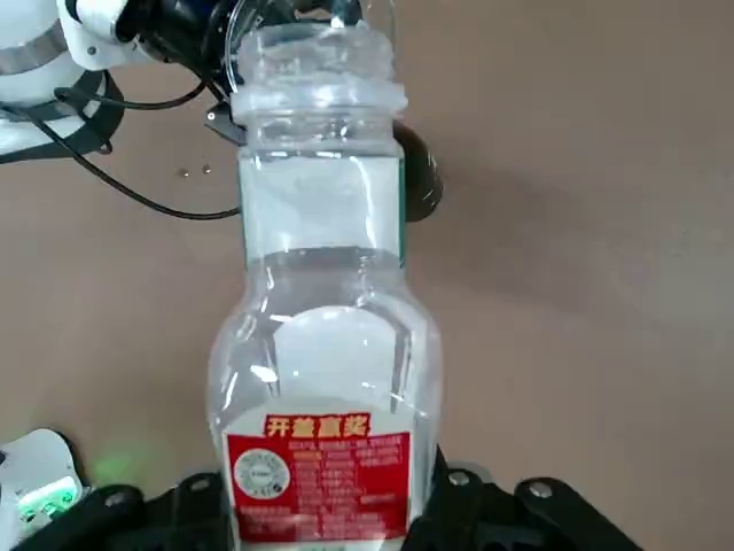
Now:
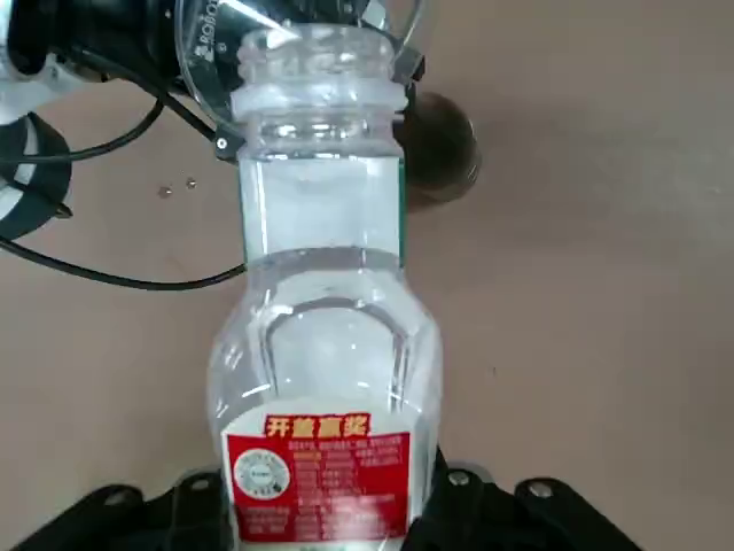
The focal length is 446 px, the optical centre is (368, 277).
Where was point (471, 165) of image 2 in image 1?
[430, 192]
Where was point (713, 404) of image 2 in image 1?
[595, 429]
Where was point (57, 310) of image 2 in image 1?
[63, 256]
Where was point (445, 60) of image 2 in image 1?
[430, 112]
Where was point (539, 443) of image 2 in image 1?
[448, 442]
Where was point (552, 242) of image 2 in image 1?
[487, 270]
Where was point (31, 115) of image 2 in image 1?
[106, 71]
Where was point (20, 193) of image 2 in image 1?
[83, 122]
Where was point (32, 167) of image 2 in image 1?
[98, 104]
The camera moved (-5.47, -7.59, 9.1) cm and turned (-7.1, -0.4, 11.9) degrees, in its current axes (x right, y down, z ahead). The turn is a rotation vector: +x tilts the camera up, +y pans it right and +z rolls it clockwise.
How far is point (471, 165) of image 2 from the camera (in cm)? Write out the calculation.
Same point in image 1: (430, 192)
Lens distortion: small
Corrected for the turn = (430, 192) rotated by (7.1, 0.4, -11.9) degrees = (410, 121)
Parallax in x = 410 − 471 = -61 px
Pixels from centre = 410 − 368 = 42 px
Depth = (focal length × move right − pixels from centre × move ahead) ÷ parallax = (446 × (-5.47) − 42 × 9.1) ÷ (-61) = (-2439.62 − 382.2) ÷ (-61) = -2821.82 ÷ (-61) = 46.3 cm
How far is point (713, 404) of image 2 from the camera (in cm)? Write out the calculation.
Same point in image 1: (595, 429)
Lens distortion: small
Corrected for the turn = (595, 429) rotated by (7.1, 0.4, -11.9) degrees = (613, 322)
Parallax in x = 613 − 713 = -100 px
Pixels from centre = 613 − 368 = 245 px
Depth = (focal length × move right − pixels from centre × move ahead) ÷ parallax = (446 × (-5.47) − 245 × 9.1) ÷ (-100) = (-2439.62 − 2229.5) ÷ (-100) = -4669.12 ÷ (-100) = 46.7 cm
